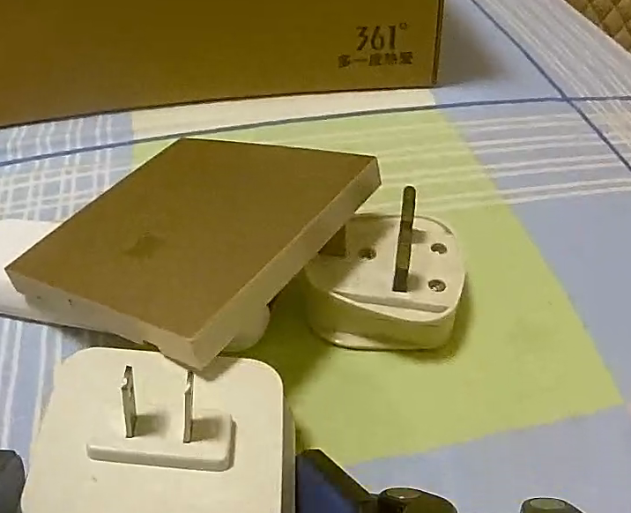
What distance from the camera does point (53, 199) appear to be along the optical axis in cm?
25.7

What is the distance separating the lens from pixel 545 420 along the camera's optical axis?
0.598ft

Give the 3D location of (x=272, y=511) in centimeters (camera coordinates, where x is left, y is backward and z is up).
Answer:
(0.7, -11.4, -4.6)

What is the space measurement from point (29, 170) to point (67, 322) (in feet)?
0.380

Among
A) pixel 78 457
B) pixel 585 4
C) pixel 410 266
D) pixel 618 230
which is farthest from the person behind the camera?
pixel 585 4

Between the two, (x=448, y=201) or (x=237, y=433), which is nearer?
(x=237, y=433)

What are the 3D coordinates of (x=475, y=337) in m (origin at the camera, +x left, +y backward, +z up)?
(-0.052, -0.205, -0.025)

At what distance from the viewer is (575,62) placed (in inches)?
13.98

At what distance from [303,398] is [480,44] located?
25.9 cm

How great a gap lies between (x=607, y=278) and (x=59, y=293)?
0.187m

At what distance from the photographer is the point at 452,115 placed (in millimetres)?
304

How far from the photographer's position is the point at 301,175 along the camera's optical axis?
0.643 feet

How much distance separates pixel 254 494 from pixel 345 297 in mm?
83

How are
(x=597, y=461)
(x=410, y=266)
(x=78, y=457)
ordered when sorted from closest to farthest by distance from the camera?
(x=78, y=457)
(x=597, y=461)
(x=410, y=266)

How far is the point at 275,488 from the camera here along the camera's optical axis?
11.8cm

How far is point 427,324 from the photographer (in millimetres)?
189

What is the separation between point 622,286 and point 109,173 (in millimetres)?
210

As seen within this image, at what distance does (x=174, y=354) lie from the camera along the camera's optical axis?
137mm

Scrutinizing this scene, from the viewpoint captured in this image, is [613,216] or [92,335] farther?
[613,216]

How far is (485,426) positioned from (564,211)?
110 mm

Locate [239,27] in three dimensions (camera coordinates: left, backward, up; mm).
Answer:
(30, -282, 102)

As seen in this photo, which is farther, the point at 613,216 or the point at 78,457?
the point at 613,216

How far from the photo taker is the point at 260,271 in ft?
0.522
